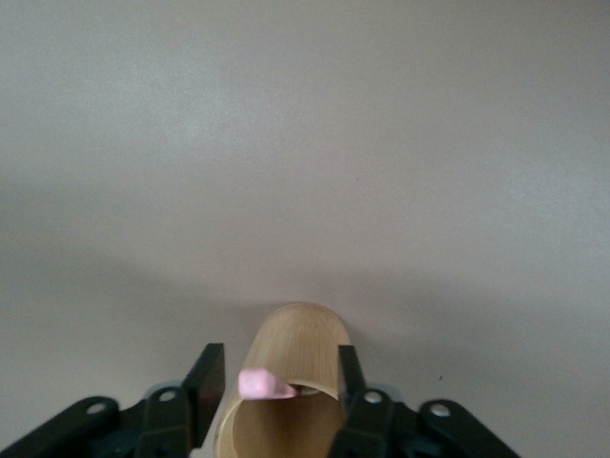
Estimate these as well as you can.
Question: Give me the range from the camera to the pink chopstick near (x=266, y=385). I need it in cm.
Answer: 17.4 cm

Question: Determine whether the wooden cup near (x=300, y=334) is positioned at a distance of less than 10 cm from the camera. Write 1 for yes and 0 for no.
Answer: 0

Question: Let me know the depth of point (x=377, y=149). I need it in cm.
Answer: 29.0 cm

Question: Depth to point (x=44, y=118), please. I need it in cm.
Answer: 29.4 cm

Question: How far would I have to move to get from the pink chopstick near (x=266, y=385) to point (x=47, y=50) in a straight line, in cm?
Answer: 30.6 cm

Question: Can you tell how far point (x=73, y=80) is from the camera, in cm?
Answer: 29.0 cm

